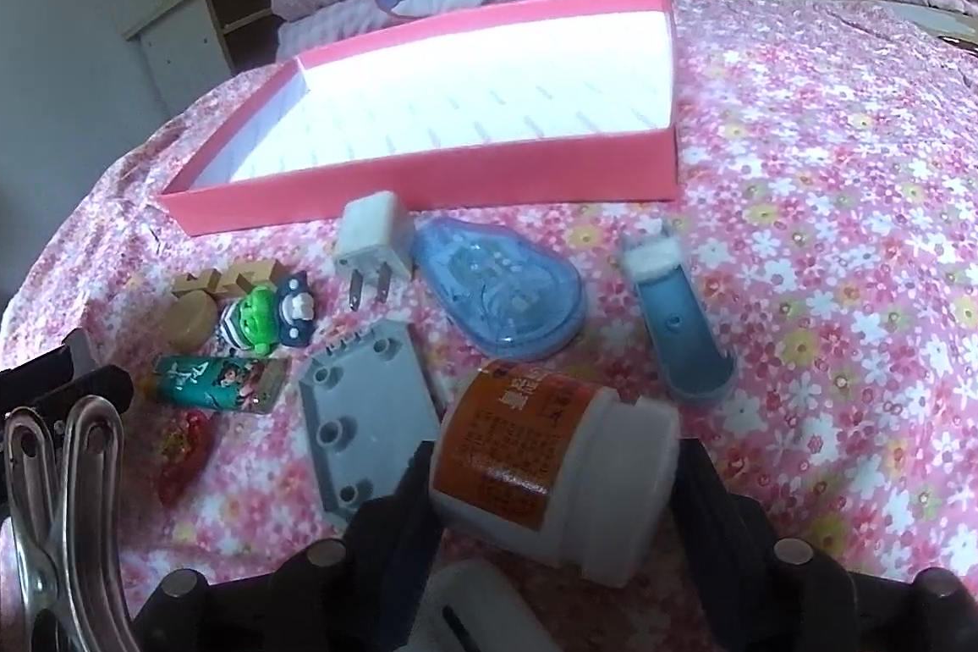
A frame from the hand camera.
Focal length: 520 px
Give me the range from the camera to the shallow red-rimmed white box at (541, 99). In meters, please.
About 0.261 m
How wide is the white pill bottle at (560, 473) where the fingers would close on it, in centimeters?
About 4.6 cm
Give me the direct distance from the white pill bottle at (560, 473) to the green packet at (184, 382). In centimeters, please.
About 17.3 cm
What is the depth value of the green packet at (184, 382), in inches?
About 6.8 in
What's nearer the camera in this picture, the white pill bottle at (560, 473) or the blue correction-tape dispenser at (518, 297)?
The white pill bottle
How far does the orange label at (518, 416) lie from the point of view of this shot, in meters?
About 0.100 m
